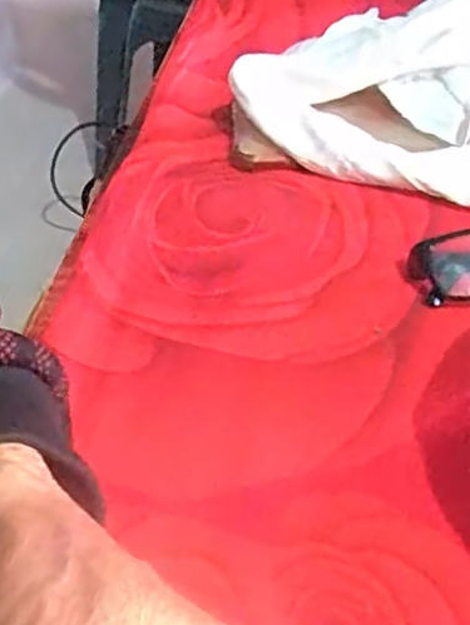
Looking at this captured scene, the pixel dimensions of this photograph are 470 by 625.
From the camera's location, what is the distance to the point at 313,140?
0.443 m

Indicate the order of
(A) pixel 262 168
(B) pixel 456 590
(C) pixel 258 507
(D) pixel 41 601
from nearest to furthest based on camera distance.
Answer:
(D) pixel 41 601, (B) pixel 456 590, (C) pixel 258 507, (A) pixel 262 168

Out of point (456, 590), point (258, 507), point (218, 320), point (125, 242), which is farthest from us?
point (125, 242)

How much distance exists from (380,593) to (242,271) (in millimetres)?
174

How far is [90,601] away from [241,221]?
0.278 meters

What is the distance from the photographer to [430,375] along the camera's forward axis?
345 millimetres

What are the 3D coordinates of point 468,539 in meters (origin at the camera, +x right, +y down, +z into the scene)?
(0.090, 0.087, 0.290)

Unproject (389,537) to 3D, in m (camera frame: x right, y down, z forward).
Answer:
(0.060, 0.087, 0.291)

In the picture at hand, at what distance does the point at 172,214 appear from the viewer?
41.3cm

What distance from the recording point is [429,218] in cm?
42.4

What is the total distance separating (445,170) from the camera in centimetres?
42.6

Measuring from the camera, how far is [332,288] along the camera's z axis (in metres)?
0.378

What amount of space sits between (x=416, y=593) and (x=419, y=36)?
0.329 meters

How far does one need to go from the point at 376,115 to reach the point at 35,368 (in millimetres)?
300

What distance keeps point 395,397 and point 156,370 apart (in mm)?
109

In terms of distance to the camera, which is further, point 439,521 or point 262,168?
point 262,168

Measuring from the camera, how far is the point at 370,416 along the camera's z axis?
1.093 feet

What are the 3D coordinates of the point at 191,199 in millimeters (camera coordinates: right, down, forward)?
(-24, -64, 422)

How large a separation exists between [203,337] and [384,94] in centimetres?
21.6

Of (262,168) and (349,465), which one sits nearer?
(349,465)

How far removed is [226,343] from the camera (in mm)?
353

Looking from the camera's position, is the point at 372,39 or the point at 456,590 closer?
the point at 456,590

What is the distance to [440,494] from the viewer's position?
12.05 inches
